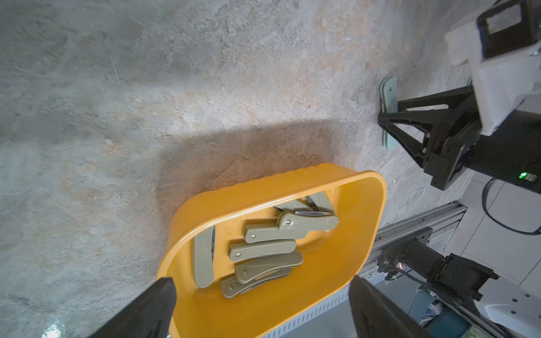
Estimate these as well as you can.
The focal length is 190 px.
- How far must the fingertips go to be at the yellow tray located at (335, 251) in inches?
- 8.5 in
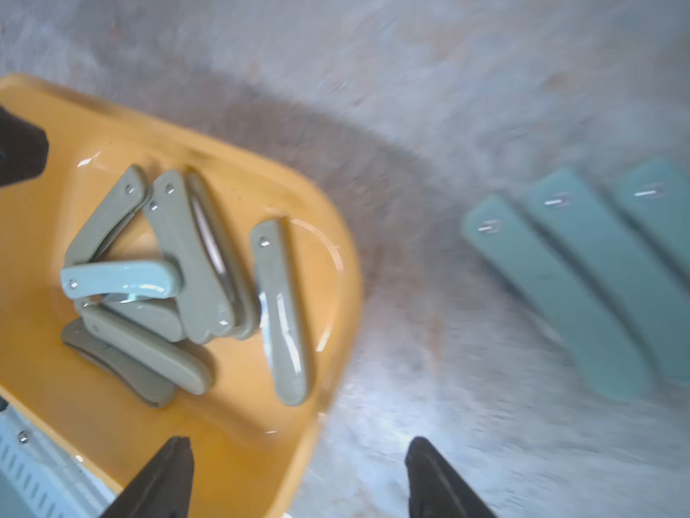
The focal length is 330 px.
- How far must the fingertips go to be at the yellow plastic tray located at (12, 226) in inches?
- 9.7 in
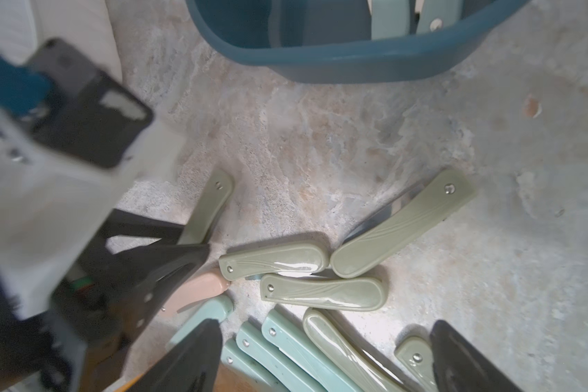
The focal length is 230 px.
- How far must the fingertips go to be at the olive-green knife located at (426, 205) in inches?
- 3.6 in
